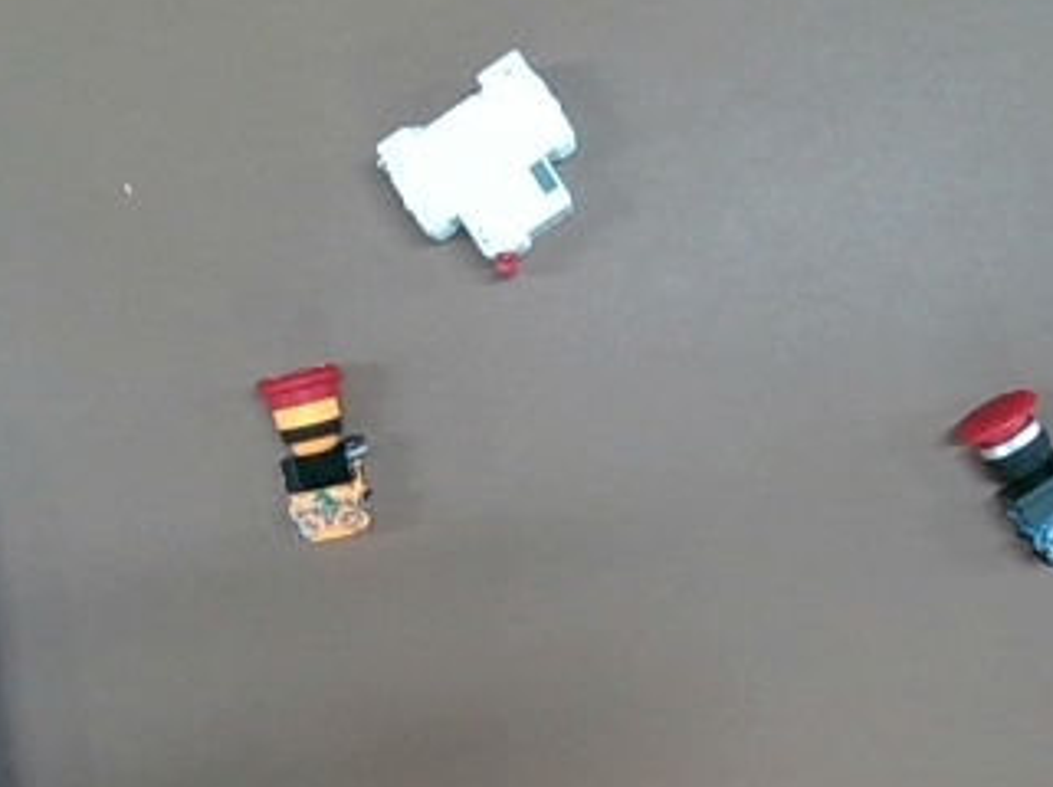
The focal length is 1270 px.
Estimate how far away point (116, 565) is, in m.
0.61
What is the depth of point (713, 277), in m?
0.58
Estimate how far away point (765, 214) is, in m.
0.57
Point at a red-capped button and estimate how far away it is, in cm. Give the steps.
Location: (998, 421)
Endpoints: (962, 438), (1038, 400)
Apparent size = √((1038 - 962)² + (438 - 400)²) = 85 px
Physical size ≈ 3.6 cm
Distance = focal length · physical size / apparent size = 1270 · 3.6 / 85 = 53.8 cm
